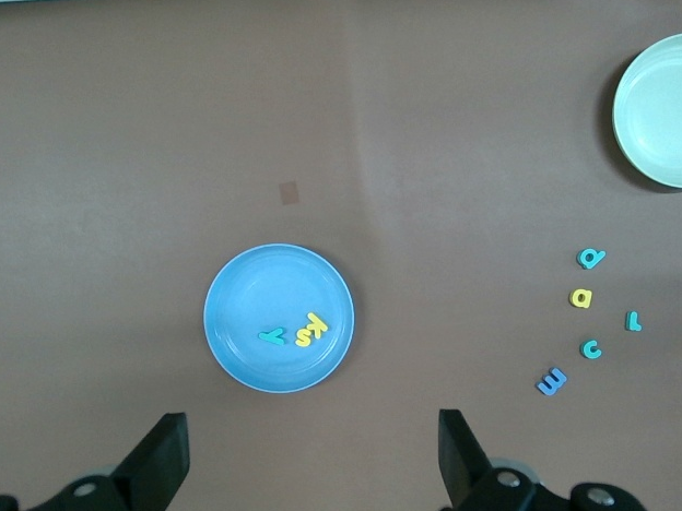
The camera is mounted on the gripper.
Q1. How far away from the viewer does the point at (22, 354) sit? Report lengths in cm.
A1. About 58.4 cm

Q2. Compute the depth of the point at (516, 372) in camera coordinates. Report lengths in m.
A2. About 0.577 m

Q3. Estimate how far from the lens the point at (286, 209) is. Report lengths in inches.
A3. About 22.5 in

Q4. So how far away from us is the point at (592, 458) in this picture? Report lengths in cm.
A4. About 57.8 cm

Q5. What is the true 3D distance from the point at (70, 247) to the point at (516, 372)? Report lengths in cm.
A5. About 63.6 cm

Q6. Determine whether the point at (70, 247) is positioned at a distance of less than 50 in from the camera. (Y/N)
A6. Y

